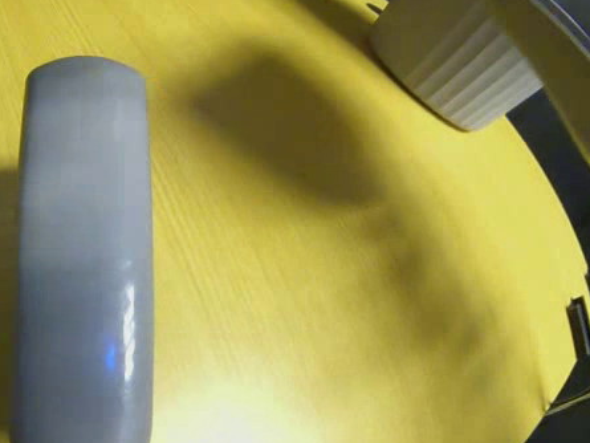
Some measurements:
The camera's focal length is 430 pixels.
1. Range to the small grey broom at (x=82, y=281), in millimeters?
83 mm
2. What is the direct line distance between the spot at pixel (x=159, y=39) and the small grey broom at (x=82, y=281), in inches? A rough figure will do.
8 in
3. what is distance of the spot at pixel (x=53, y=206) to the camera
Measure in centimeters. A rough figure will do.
9 cm
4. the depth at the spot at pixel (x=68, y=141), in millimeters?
94 mm
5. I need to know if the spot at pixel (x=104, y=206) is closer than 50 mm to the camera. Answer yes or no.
no
